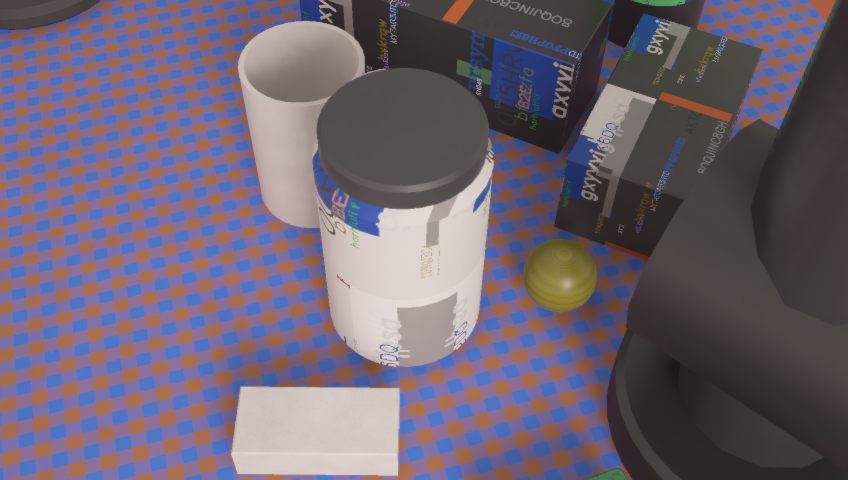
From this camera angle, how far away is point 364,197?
41.1cm

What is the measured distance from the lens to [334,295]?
0.491m

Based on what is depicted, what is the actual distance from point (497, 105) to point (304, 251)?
0.498 ft

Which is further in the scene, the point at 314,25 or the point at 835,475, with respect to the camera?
the point at 314,25

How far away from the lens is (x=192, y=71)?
65.4 cm

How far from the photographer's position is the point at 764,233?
36.2 cm

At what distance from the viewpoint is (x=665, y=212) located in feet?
1.717

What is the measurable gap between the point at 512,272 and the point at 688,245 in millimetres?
182

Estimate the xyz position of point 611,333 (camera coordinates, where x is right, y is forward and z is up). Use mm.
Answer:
(102, 530, -51)

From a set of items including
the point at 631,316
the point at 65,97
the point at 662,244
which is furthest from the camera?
the point at 65,97

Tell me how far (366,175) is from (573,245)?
156 millimetres

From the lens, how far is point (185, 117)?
62.7 cm

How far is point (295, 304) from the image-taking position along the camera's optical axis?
0.539m

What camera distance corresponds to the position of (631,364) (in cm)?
47.8

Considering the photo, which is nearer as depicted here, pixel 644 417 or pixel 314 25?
pixel 644 417

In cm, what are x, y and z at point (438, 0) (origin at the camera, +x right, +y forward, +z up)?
(0.9, 58.5, 14.4)

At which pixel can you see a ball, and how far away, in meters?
(560, 275), 0.509 meters

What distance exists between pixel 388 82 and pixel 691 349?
176 millimetres

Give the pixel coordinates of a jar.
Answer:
[403,212]
